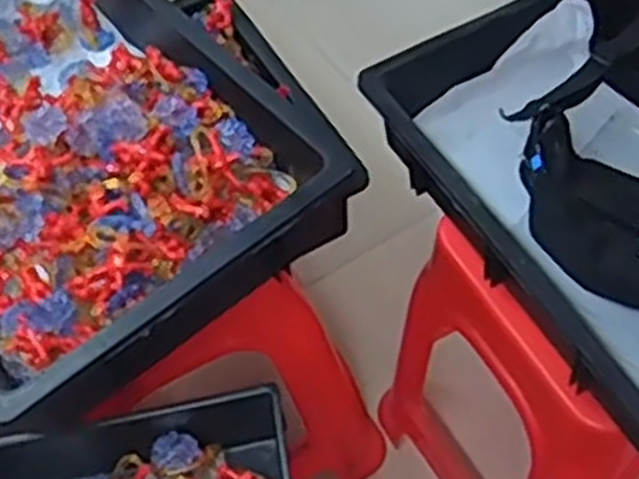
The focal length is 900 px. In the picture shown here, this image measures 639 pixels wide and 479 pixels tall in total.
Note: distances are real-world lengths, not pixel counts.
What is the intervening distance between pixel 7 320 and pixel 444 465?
1.980 ft

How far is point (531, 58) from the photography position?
0.958 metres

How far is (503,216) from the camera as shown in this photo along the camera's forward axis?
35.00 inches

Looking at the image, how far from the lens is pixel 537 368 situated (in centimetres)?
80.8

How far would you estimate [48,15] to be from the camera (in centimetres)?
93.0

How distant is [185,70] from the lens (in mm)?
821

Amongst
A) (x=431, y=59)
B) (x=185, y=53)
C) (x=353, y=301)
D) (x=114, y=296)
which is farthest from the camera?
(x=353, y=301)

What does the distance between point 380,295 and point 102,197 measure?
0.796m

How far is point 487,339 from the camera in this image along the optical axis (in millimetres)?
866

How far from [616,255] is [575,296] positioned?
61 millimetres

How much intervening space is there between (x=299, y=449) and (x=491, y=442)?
276mm

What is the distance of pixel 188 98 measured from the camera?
2.605 feet

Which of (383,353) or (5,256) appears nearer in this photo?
(5,256)

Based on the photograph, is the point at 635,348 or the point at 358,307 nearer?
the point at 635,348

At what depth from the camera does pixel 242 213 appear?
0.766 m

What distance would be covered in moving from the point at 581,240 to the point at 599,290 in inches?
2.03

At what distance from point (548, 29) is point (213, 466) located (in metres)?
0.565

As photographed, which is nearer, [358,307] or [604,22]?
[604,22]

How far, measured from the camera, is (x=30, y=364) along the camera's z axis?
70.6cm

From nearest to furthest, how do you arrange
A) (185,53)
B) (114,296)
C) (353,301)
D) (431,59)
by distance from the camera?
(114,296), (185,53), (431,59), (353,301)

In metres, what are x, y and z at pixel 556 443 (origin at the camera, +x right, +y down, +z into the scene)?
(0.227, 0.195, 0.838)

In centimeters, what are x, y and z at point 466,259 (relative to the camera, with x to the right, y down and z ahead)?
(14.3, 2.0, 86.6)

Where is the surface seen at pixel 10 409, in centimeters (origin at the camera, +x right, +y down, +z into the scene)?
(-20.7, 11.5, 61.5)
